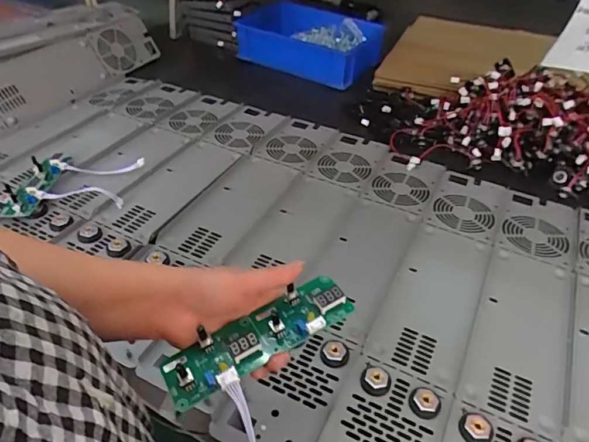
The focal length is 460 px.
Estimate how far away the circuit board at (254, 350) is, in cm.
36.6
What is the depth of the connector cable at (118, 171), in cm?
72.5
